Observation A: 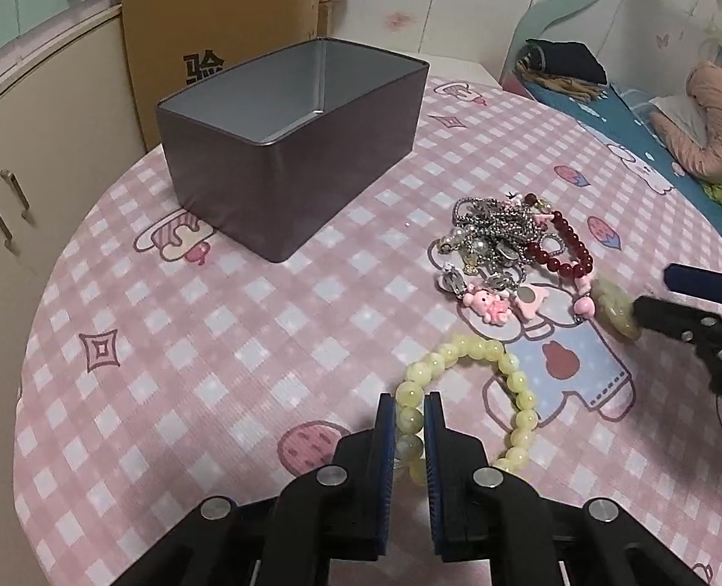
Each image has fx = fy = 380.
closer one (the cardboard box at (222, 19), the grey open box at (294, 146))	grey open box
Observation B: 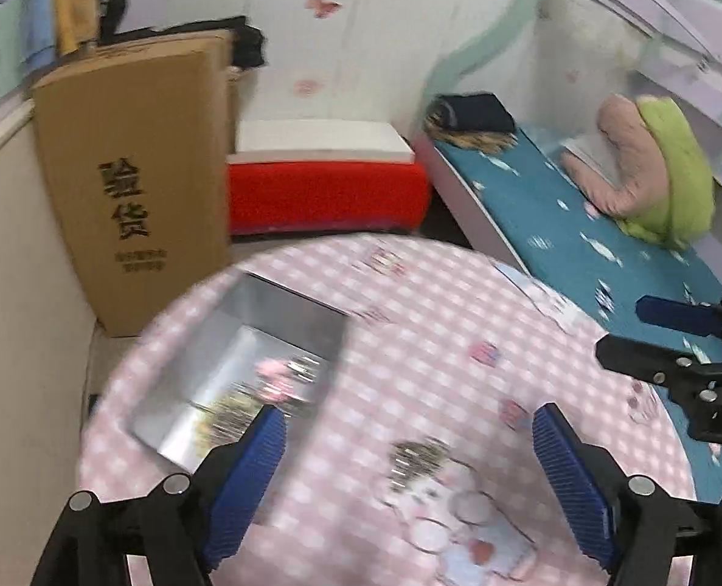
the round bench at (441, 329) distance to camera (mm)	350
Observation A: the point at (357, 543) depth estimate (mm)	65
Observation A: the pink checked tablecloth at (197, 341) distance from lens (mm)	159
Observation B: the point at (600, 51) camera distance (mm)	1319
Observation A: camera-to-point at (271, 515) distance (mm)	66
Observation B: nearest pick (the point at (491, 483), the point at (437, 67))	point at (491, 483)
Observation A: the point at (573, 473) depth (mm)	129
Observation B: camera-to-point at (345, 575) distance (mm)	193
